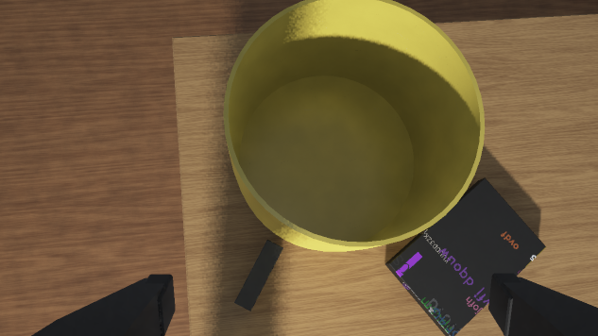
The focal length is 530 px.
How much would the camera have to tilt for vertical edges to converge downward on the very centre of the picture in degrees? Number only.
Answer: 12
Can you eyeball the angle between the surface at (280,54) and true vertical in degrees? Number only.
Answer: 1
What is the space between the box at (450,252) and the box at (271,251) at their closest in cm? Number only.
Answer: 10.5
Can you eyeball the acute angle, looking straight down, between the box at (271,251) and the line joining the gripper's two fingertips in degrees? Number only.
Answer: 63
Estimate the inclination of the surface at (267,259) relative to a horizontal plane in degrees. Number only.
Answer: 0
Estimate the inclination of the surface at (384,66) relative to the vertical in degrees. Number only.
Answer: 2
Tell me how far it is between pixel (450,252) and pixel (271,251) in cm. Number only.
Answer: 17.9
